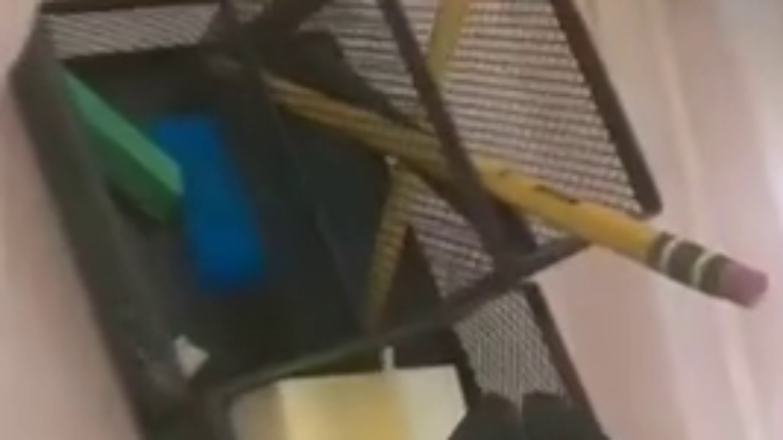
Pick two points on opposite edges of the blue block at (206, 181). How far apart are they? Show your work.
Actual span ≈ 5.2 cm
Edge pixels: (186, 114), (239, 291)
Apparent span = √((239 - 186)² + (291 - 114)²) = 185 px
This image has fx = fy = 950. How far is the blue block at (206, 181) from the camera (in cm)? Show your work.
Distance = focal length × actual span / apparent span = 950 × 5.2 / 185 = 26.7 cm
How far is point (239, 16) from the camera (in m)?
0.252
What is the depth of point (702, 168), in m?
0.409
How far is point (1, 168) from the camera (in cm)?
24.4
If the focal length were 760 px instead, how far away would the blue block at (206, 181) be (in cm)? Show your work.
Distance = focal length × actual span / apparent span = 760 × 5.2 / 185 = 21.4 cm
